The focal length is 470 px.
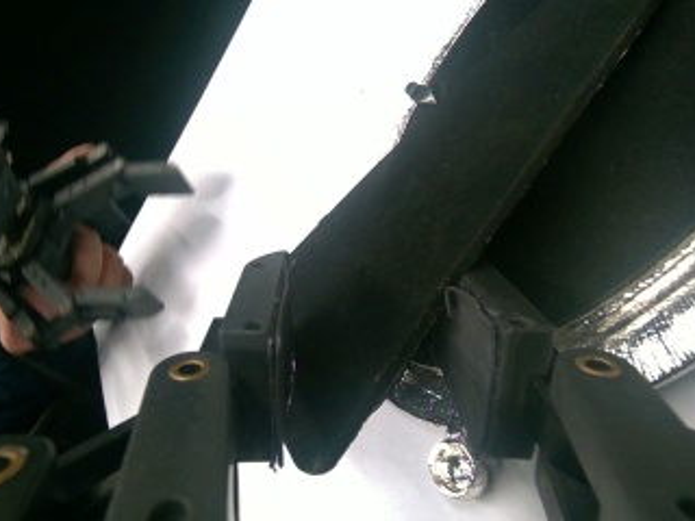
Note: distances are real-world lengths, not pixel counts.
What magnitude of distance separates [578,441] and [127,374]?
30.7 centimetres

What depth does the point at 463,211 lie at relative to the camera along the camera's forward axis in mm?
95

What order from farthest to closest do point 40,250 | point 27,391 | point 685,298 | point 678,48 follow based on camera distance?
point 27,391
point 40,250
point 678,48
point 685,298

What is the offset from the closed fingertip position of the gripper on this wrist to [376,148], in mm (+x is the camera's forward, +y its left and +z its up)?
(80, -9, 52)

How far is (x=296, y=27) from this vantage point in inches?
13.09

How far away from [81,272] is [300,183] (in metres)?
0.15

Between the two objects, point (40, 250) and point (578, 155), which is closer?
point (578, 155)

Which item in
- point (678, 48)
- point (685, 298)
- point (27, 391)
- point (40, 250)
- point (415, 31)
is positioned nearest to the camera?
point (685, 298)

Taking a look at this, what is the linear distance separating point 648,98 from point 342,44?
0.18 meters

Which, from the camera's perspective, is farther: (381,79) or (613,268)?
(381,79)

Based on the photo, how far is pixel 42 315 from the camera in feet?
0.83

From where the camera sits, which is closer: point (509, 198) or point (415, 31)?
point (509, 198)

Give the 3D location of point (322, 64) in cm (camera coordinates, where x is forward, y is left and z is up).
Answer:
(27.2, 1.5, 11.4)

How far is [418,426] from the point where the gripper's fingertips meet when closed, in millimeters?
42

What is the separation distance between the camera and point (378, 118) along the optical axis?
20.1cm

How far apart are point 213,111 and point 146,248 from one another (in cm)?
13.2

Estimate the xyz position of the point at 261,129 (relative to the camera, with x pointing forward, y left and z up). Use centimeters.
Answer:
(30.2, 5.6, 8.5)

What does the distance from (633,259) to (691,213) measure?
0.01m

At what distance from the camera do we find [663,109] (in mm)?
110

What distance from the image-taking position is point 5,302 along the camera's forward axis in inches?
9.75

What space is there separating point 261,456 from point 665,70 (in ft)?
0.40

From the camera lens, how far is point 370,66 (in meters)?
0.23

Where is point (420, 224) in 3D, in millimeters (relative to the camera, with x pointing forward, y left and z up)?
(100, -15, 7)

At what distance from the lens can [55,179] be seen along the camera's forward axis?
0.943 feet

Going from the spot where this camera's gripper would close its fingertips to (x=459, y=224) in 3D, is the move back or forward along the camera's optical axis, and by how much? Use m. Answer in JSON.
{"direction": "back", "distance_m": 0.019}

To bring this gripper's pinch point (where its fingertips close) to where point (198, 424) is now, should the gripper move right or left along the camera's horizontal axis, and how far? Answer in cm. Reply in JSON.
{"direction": "left", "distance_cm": 2.1}

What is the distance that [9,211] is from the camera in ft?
0.87
